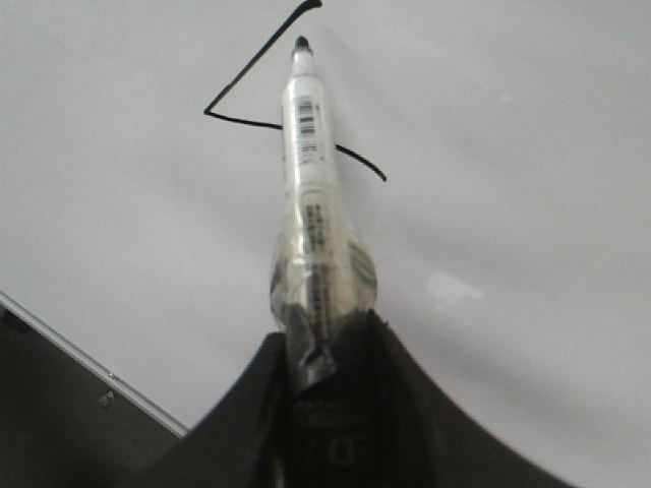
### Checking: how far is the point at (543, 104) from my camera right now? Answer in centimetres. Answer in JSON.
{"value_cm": 15.5}

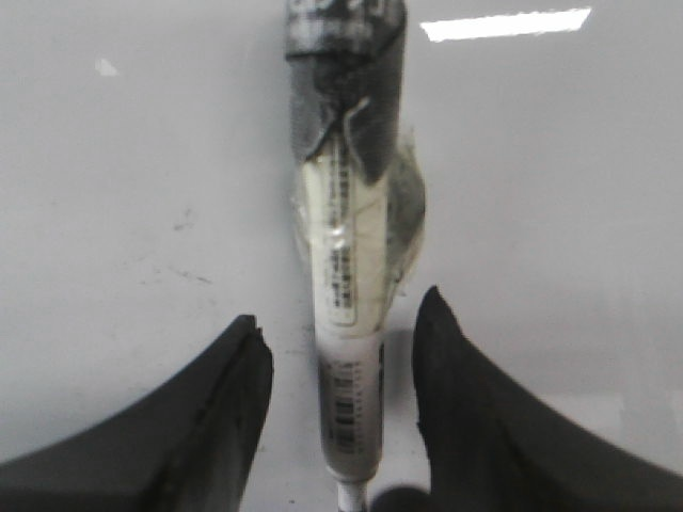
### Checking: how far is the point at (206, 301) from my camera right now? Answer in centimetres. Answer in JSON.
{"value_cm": 13.3}

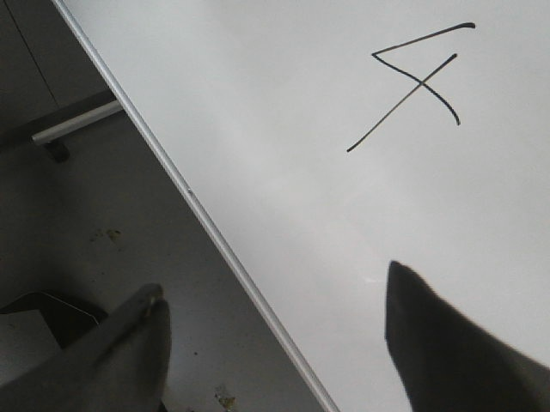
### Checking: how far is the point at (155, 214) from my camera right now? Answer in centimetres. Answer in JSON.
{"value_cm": 123.0}

